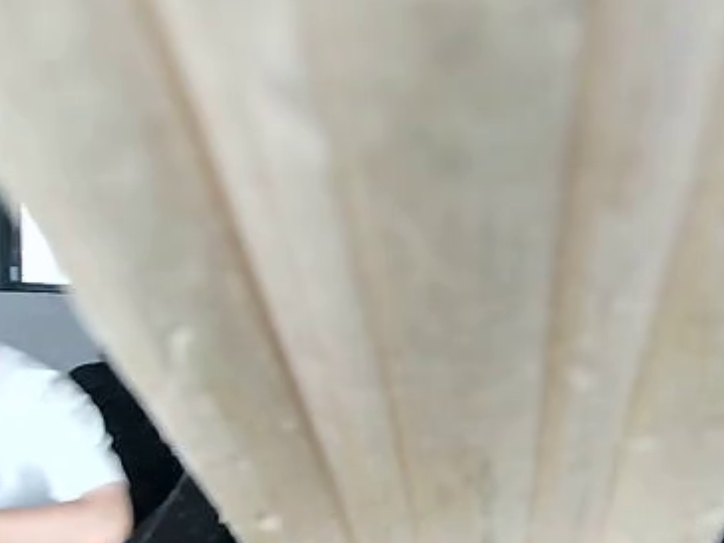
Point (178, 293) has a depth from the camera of 47 millimetres.
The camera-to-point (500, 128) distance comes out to 38 millimetres.
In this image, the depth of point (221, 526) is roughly 62 millimetres.
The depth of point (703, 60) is 35 millimetres.
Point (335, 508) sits 55 millimetres from the camera.
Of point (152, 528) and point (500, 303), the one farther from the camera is point (152, 528).
